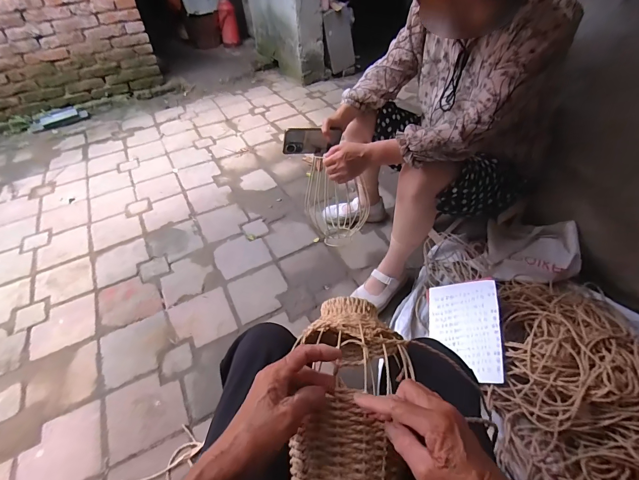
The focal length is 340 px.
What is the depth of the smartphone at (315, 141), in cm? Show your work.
Edge pixels: (283, 140), (339, 142)
True span across the view ≈ 15.5 cm
Apparent span = √((339 - 283)² + (142 - 140)²) = 56 px
Distance from the camera = focal length × true span / apparent span = 340 × 15.5 / 56 = 94.1 cm
